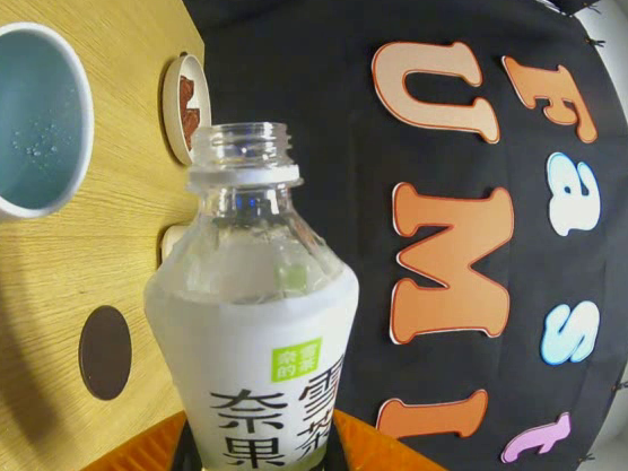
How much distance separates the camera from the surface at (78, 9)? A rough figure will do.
26cm.

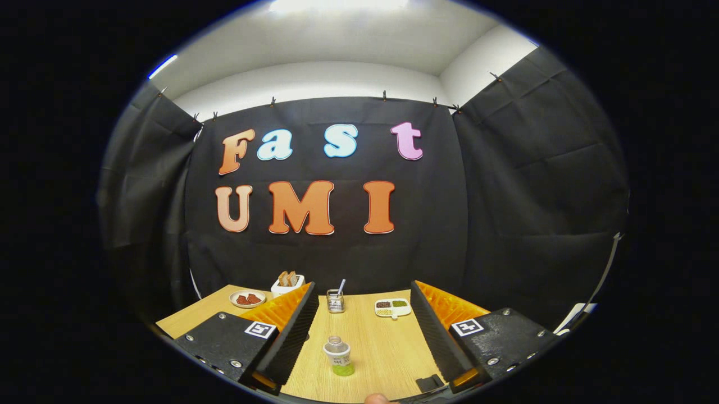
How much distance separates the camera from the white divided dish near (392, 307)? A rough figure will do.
70cm.

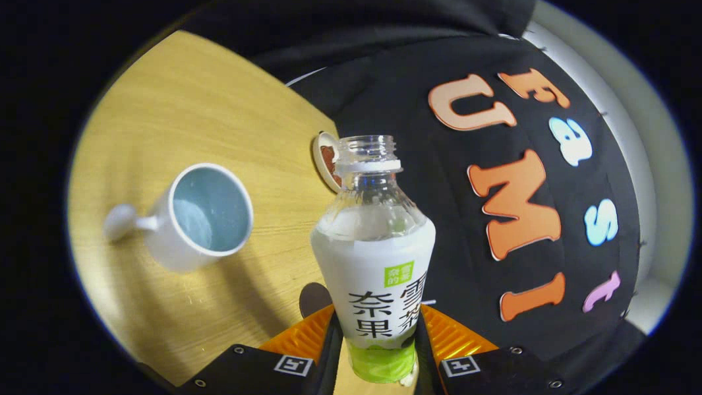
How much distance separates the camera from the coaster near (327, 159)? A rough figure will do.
61cm.

